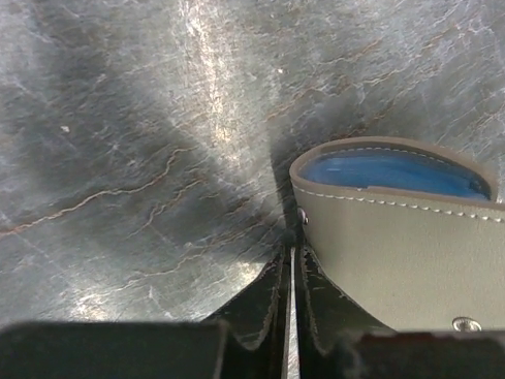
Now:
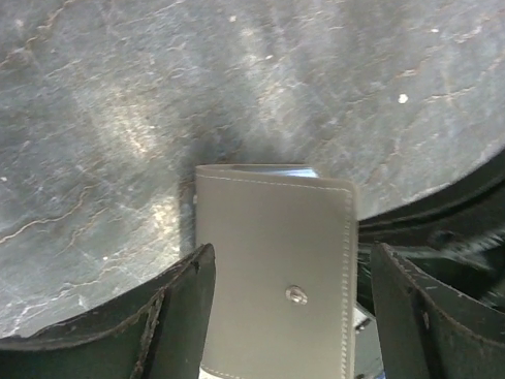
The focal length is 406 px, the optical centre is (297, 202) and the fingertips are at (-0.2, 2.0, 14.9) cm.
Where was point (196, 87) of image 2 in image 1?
[353, 16]
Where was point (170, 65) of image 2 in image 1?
out of view
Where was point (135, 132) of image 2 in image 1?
[257, 76]
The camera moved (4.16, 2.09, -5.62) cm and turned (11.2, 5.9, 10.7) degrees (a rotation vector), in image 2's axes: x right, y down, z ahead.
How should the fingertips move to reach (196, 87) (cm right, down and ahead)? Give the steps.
Match in image 1: (353, 16)
Lens distortion: small
Without the rotation = (353, 16) rotated by (-11.2, -5.9, -10.7) degrees = (283, 103)
Parallax in x = 283 - 196 = 87 px
Pixels from centre = 283 - 297 = -14 px
Depth = (focal length * move right - pixels from centre * move ahead) / parallax = (406 * 4.16 - (-14) * (-5.62)) / 87 = (1688.96 - 78.68) / 87 = 1610.28 / 87 = 18.5 cm
Right of the camera = (x - centre x) * depth / focal length = (196 - 297) * 18.5 / 406 = -4.6 cm
Down from the camera = (y - centre y) * depth / focal length = (87 - 202) * 18.5 / 406 = -5.2 cm
Offset = (right, down, depth) - fingertips = (-4.6, -5.2, 18.5) - (-0.2, 2.0, 14.9) = (-4.4, -7.2, 3.6) cm
Between the fingers? no
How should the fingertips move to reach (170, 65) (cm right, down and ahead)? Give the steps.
Match in image 1: out of view, so can't triangulate
Depth by eye ~ 17.6 cm
Right of the camera = (x - centre x) * depth / focal length = (170 - 297) * 17.6 / 406 = -5.5 cm
Down from the camera = (y - centre y) * depth / focal length = (65 - 202) * 17.6 / 406 = -5.9 cm
Offset = (right, down, depth) - fingertips = (-5.5, -5.9, 17.6) - (-0.2, 2.0, 14.9) = (-5.3, -7.9, 2.7) cm
Between the fingers? no
